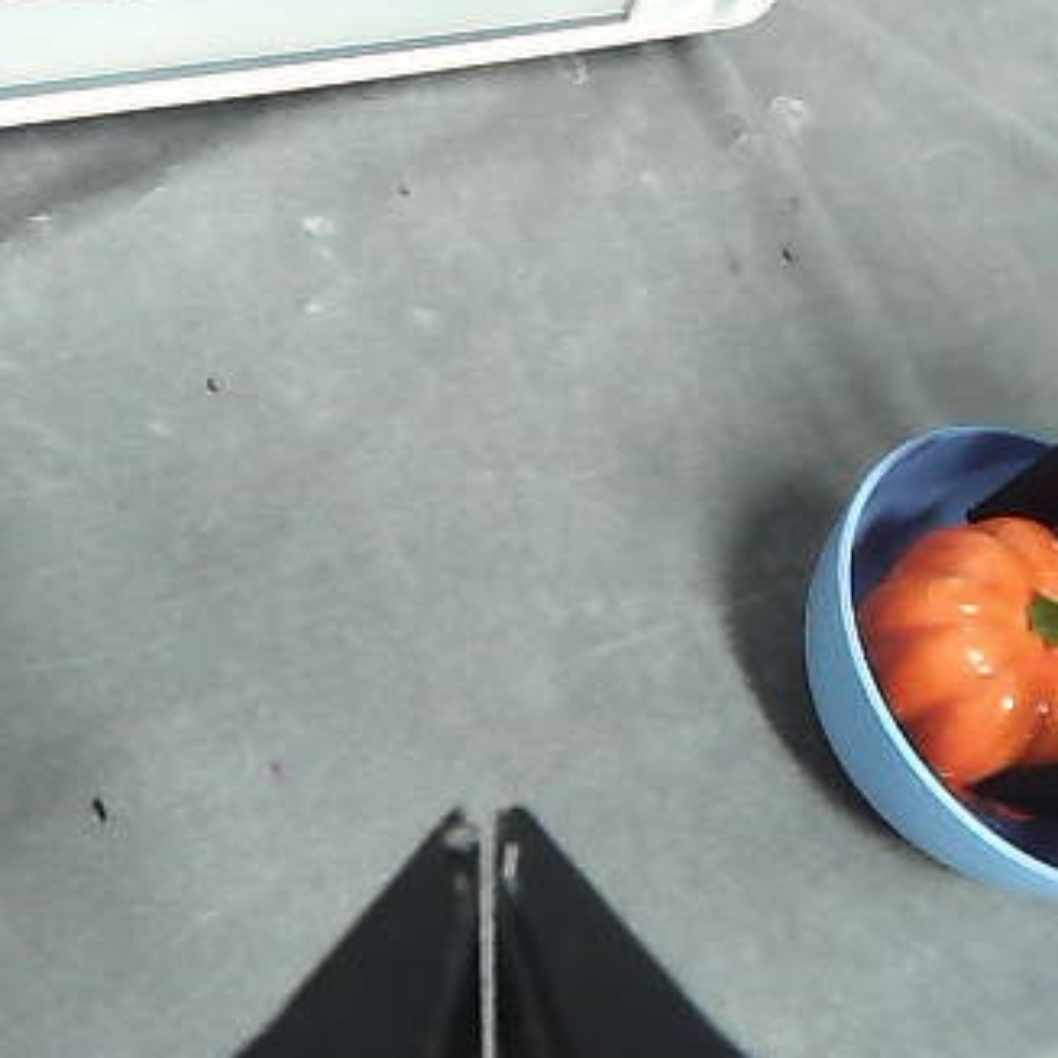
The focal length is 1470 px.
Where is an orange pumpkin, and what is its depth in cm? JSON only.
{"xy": [1007, 645], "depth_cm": 38.6}
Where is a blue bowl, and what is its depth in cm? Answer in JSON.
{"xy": [936, 477], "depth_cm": 43.3}
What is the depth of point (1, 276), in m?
0.398
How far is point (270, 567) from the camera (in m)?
0.387
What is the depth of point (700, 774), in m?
0.406
